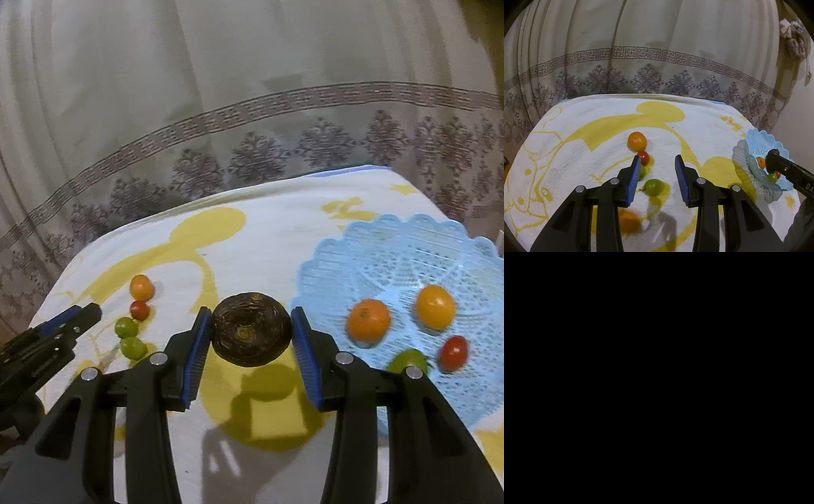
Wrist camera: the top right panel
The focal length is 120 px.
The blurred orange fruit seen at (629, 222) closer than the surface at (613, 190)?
No.
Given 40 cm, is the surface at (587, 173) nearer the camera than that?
Yes.
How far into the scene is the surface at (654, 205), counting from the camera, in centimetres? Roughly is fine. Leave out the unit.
16
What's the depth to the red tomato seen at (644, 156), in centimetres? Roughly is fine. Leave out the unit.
21
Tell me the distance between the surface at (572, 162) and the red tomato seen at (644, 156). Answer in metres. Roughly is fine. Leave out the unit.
0.14
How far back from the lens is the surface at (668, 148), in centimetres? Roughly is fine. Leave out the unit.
26
